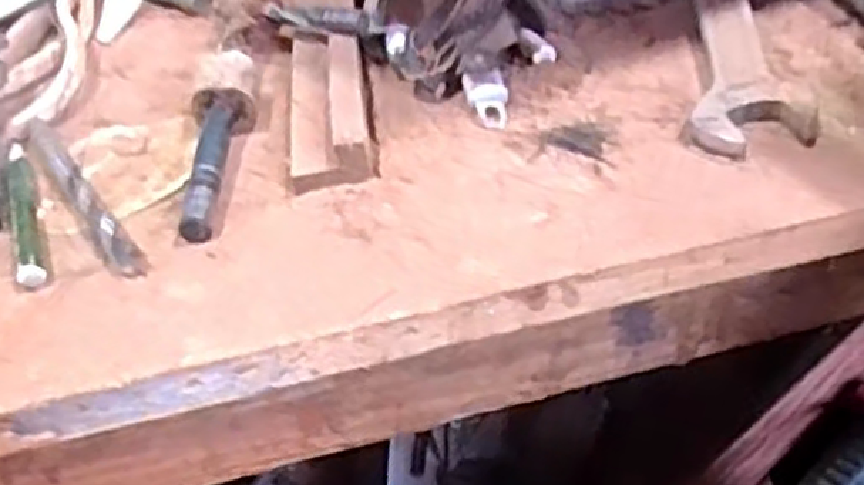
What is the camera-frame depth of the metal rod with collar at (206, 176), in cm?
31.6
